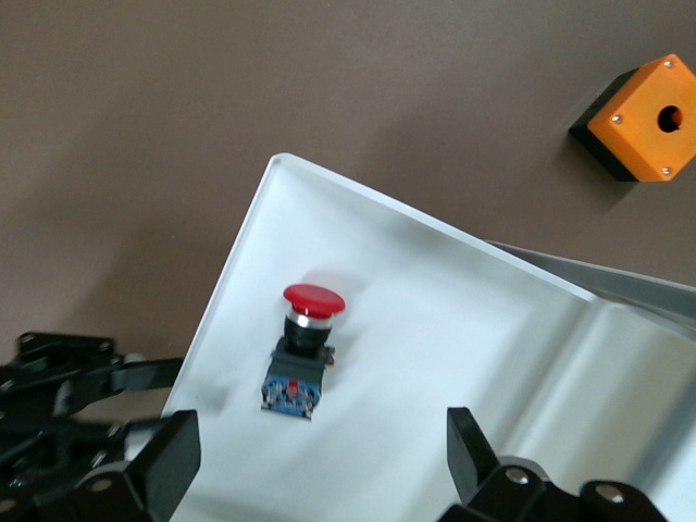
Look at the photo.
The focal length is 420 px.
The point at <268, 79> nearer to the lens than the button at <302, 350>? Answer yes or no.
no

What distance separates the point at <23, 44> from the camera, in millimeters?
Maybe 379mm.

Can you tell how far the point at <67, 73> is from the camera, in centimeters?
It's 38.5cm away.

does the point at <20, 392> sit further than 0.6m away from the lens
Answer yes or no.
no

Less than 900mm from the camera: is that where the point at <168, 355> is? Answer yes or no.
yes

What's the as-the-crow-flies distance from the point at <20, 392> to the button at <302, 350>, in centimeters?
18.8cm

